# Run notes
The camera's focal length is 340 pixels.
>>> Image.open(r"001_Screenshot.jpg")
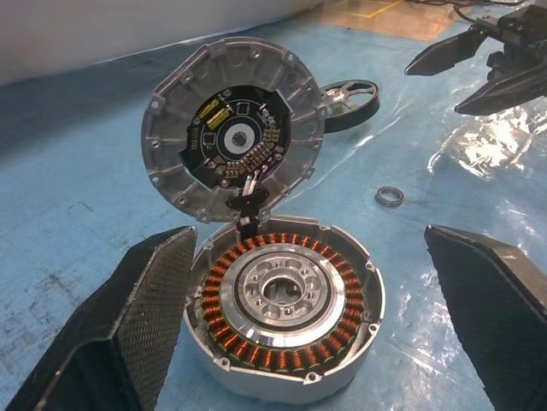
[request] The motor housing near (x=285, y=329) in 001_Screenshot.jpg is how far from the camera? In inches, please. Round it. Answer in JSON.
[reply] {"estimate_in": 5}
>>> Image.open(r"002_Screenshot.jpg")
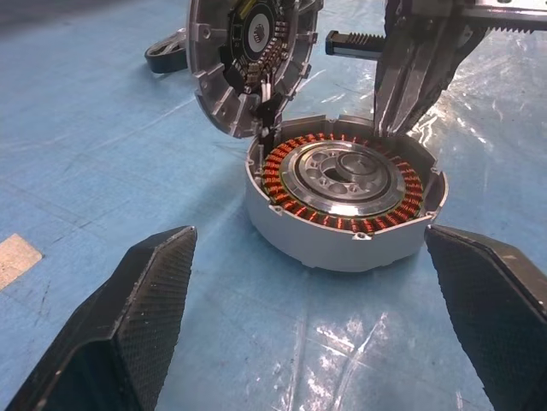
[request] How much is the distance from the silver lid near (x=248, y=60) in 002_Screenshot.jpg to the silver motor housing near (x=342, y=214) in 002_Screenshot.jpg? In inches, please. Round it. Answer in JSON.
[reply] {"estimate_in": 3}
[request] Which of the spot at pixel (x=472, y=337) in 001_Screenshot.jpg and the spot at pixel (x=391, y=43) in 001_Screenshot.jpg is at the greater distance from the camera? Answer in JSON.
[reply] {"estimate": "spot at pixel (x=391, y=43) in 001_Screenshot.jpg"}
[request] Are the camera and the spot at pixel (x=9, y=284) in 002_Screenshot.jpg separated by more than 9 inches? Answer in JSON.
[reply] {"estimate": false}
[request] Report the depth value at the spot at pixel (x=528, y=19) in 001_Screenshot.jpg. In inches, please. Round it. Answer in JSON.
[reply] {"estimate_in": 10}
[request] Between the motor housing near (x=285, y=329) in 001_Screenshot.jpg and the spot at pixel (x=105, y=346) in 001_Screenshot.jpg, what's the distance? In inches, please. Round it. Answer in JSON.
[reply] {"estimate_in": 4}
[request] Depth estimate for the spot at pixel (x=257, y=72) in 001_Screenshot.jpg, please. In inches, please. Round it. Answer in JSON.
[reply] {"estimate_in": 6}
